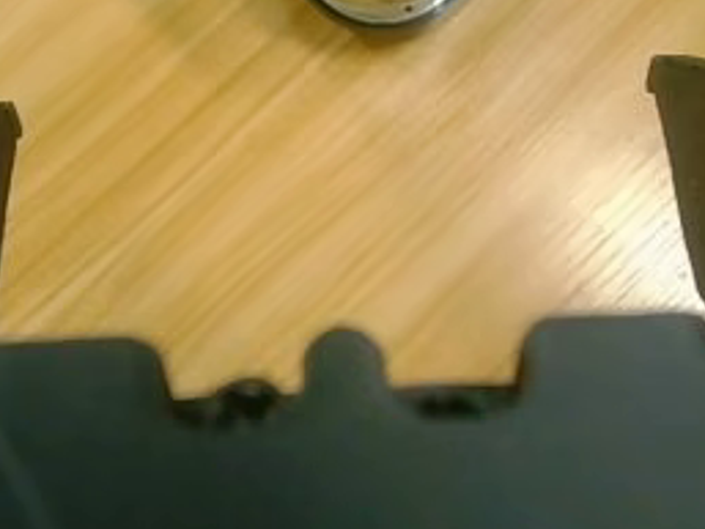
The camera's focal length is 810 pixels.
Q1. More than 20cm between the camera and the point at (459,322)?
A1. yes

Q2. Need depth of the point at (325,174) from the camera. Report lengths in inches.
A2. Looks like 11.6in.

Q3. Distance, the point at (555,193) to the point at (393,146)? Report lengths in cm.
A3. Estimated: 6.0cm.

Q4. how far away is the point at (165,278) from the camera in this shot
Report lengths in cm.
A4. 29.0cm or so.

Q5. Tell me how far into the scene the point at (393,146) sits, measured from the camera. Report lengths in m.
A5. It's about 0.296m away.

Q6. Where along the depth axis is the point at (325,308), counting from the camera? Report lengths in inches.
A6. It's 11.4in away.

